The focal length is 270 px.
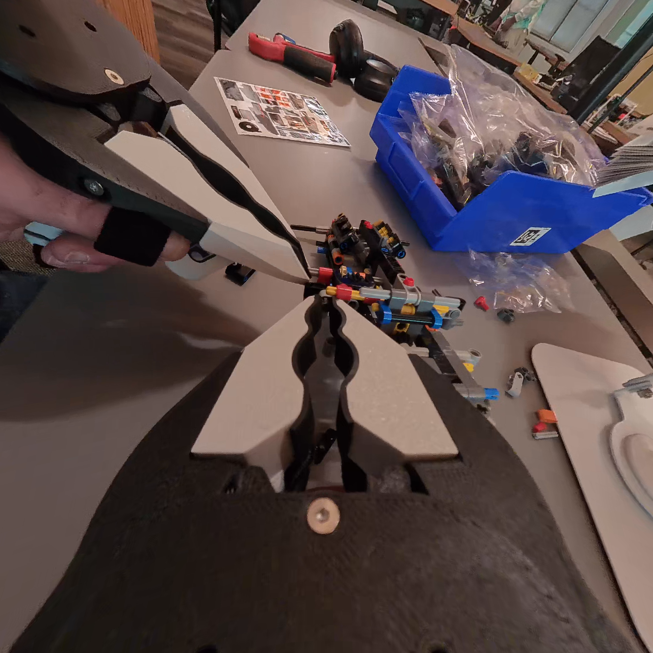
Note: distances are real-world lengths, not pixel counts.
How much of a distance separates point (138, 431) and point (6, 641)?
3.00 inches

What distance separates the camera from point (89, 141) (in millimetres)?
92

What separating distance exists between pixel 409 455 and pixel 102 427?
6.19 inches

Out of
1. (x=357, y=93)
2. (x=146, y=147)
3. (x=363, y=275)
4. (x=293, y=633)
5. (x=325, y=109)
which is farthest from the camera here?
(x=357, y=93)

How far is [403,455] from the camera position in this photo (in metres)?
0.06

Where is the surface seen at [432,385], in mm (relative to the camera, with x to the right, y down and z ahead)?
(32, 18, 82)

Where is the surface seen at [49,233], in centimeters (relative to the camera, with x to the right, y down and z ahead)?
(-13.8, -4.6, 13.7)

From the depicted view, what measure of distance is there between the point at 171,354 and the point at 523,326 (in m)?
0.33

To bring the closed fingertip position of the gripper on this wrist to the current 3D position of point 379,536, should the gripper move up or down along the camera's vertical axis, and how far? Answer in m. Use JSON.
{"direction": "down", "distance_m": 0.051}

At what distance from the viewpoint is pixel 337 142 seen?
0.39m

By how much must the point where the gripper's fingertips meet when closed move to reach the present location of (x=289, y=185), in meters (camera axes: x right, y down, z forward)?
(-0.041, -0.141, 0.151)

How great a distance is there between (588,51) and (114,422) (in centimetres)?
538.4

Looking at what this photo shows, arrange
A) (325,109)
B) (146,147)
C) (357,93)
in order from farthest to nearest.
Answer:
(357,93) > (325,109) > (146,147)

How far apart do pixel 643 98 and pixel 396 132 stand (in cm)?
237.7

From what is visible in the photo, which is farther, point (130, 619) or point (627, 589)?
point (627, 589)

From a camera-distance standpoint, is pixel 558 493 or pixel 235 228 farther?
pixel 558 493

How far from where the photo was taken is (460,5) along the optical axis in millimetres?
3657

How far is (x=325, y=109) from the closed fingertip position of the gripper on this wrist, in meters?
0.45

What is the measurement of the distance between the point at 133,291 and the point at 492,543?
219 mm

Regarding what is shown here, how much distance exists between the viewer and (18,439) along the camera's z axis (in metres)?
0.13

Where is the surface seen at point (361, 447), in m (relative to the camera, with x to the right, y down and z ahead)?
(0.009, 0.031, 0.071)

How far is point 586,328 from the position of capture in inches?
12.77

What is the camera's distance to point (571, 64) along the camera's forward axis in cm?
324.4

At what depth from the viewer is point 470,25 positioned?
128.61 inches

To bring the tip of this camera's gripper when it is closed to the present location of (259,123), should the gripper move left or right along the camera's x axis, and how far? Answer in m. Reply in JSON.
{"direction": "left", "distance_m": 0.088}

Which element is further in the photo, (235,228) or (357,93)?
(357,93)

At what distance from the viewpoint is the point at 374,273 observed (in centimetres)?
18.6
